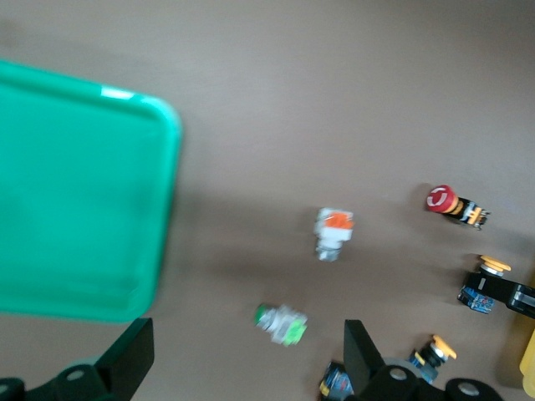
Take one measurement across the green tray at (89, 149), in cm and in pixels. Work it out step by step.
Physical size ≈ 26.9 cm
Edge pixels: (70, 316), (91, 83)
Apparent size = √((91 - 70)² + (316 - 83)²) = 234 px
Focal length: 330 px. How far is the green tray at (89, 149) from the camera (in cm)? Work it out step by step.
Distance from the camera = focal length × physical size / apparent size = 330 × 26.9 / 234 = 37.9 cm
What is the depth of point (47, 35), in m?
0.34
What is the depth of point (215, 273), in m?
0.42
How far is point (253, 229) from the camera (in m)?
0.42
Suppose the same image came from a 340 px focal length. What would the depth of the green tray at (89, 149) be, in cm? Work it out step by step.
Distance from the camera = focal length × physical size / apparent size = 340 × 26.9 / 234 = 39.1 cm
